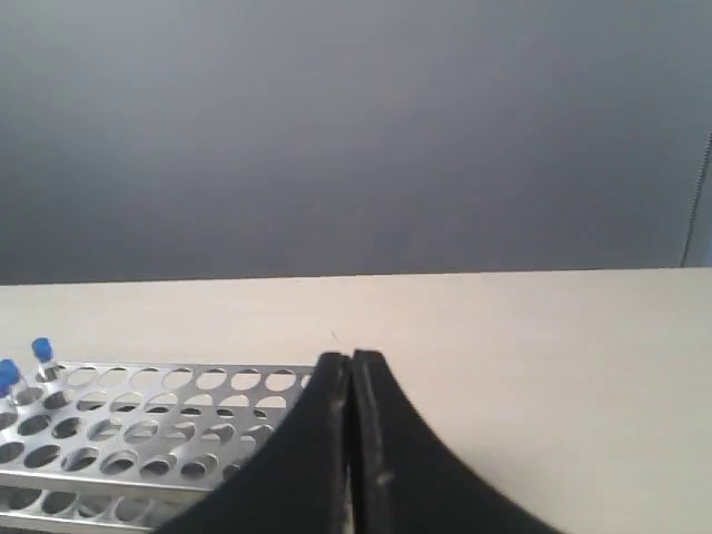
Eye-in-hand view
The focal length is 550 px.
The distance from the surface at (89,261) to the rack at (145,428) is 85.9 centimeters.
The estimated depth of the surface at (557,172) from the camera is 88.5 centimeters.
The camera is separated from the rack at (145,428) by 36.9 centimeters.
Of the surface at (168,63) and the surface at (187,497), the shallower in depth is the surface at (187,497).
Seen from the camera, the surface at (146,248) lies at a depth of 108.2 centimeters.
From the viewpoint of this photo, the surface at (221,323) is 63.2 centimeters away.
